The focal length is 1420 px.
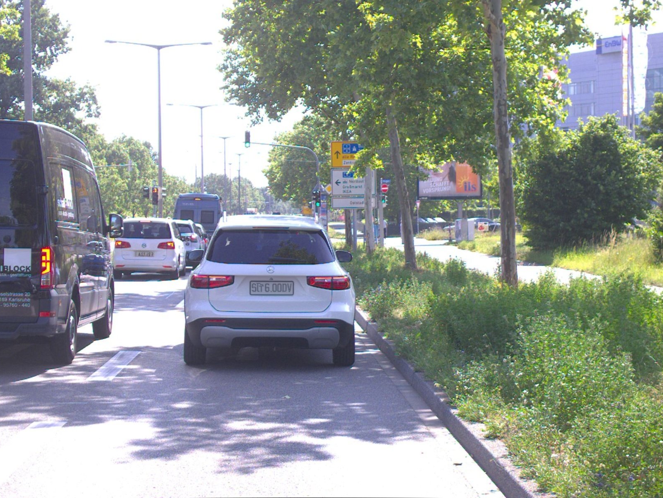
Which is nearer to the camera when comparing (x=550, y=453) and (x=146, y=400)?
(x=550, y=453)

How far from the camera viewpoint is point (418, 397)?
12.7 metres

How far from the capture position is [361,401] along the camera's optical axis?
1237 centimetres

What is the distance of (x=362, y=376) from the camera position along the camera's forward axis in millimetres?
14547

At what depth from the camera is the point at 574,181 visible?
171ft

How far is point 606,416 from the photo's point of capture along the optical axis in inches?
322

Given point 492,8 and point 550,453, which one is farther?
point 492,8

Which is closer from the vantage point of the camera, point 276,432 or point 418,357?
point 276,432

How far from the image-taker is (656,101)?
76413 mm

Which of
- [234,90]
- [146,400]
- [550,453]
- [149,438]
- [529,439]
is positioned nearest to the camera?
[550,453]

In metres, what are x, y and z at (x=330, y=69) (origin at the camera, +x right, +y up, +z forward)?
(-0.05, 6.46, 51.56)

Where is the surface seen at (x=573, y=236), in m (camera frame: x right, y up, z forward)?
(9.00, 0.46, 52.94)

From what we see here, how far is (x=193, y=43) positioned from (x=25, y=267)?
5746 cm

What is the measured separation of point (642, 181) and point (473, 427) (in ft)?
139

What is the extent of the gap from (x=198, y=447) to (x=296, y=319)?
15.6ft

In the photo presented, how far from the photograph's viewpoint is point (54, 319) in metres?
13.8

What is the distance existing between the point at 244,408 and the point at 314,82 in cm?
4164

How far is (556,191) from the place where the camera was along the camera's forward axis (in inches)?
2079

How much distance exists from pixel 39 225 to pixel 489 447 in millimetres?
6144

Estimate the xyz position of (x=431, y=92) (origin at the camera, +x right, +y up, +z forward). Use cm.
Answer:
(232, 361, 3301)

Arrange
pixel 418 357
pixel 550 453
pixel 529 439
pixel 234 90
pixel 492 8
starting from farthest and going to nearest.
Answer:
pixel 234 90, pixel 492 8, pixel 418 357, pixel 529 439, pixel 550 453

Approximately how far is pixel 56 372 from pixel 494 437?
6532 mm

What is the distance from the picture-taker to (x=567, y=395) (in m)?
8.63
